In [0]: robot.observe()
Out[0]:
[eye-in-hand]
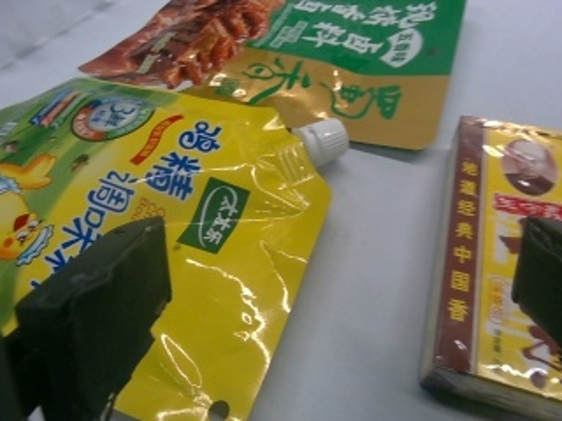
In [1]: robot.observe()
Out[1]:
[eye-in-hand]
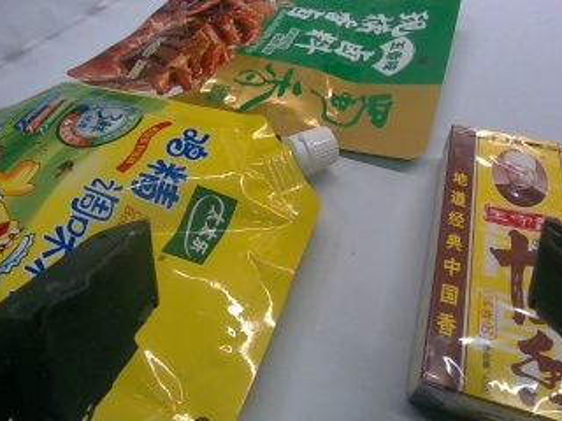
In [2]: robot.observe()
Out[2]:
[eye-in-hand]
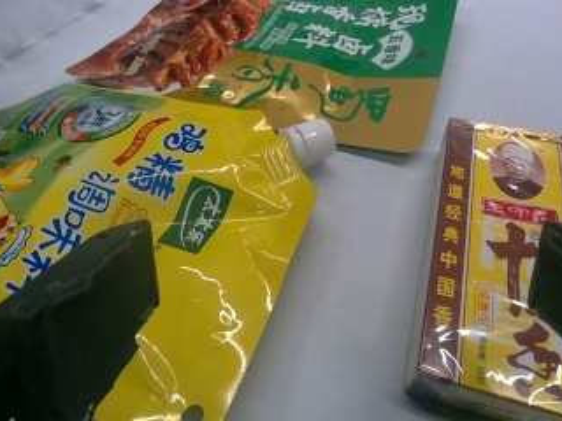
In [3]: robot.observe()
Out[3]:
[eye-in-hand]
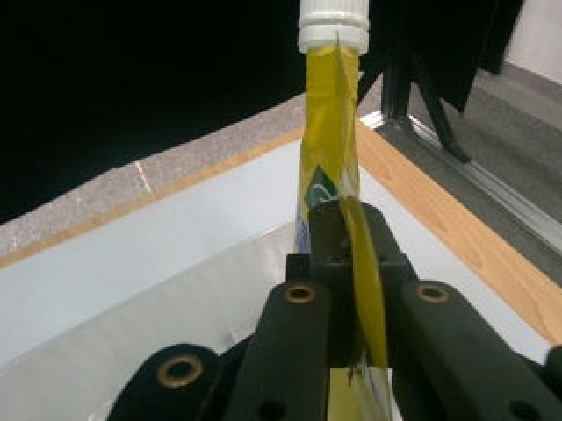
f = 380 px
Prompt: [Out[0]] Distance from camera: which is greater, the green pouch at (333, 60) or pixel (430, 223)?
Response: The green pouch at (333, 60).

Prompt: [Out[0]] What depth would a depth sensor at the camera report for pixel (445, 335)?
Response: Approximately 4.6 in.

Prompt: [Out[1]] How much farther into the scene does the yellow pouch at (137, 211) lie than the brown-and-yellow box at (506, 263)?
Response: Approximately 1.3 in.

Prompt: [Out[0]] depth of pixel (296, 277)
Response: Approximately 5.8 in.

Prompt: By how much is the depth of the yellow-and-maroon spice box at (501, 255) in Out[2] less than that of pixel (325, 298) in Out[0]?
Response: 1.0 in.

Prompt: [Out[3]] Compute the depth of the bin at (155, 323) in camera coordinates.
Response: Approximately 10.8 in.

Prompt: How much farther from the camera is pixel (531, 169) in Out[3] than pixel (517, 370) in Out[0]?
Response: 45.1 in.

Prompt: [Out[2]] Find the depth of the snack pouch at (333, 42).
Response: Approximately 9.8 in.

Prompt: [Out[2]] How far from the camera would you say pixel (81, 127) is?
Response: Approximately 7.7 in.

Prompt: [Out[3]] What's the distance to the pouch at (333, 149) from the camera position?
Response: Approximately 4.7 in.

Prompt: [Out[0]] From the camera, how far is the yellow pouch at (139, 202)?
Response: Approximately 6.5 in.

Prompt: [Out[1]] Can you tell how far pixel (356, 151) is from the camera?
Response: Approximately 7.8 in.

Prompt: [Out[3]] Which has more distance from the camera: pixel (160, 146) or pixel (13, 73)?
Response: Pixel (160, 146).

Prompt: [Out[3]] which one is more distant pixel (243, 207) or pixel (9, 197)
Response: Pixel (9, 197).

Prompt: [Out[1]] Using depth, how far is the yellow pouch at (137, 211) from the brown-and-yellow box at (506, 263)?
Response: Approximately 5.7 in.

